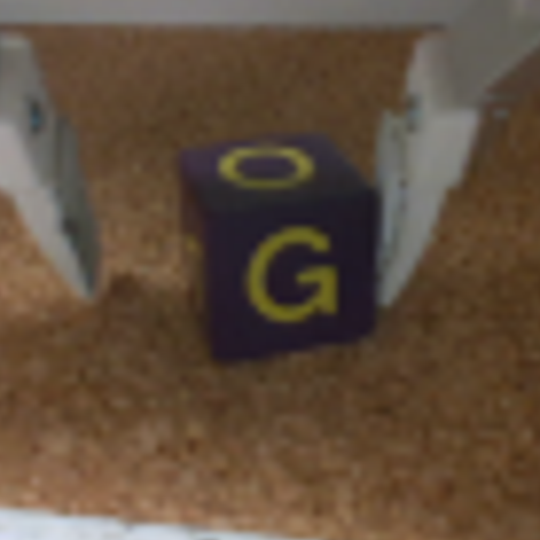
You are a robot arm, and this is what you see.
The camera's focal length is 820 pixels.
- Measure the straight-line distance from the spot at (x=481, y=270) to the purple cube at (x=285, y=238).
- 6.3 centimetres
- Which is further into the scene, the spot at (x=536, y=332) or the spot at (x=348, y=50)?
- the spot at (x=348, y=50)
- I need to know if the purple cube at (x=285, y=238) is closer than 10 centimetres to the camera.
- nope
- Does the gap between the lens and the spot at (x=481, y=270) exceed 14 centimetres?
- yep
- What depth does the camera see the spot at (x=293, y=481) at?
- 14.3 centimetres
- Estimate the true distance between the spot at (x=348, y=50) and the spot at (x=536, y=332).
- 21.6 centimetres
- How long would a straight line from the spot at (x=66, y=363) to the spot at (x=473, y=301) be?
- 9.1 centimetres
